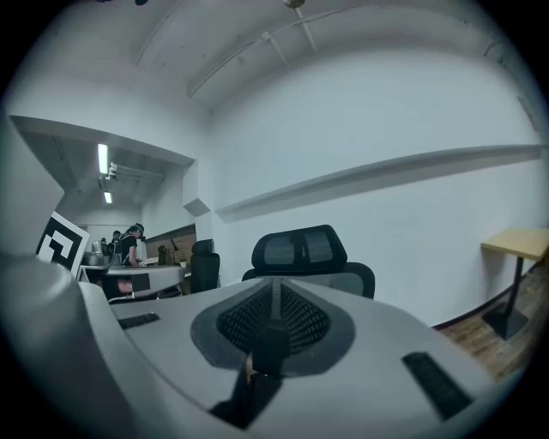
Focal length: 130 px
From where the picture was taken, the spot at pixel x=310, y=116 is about 0.845 m away.
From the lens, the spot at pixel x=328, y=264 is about 0.399 m away.
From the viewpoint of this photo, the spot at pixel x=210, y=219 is 1.308 m away.
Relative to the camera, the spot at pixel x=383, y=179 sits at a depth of 0.722 m.
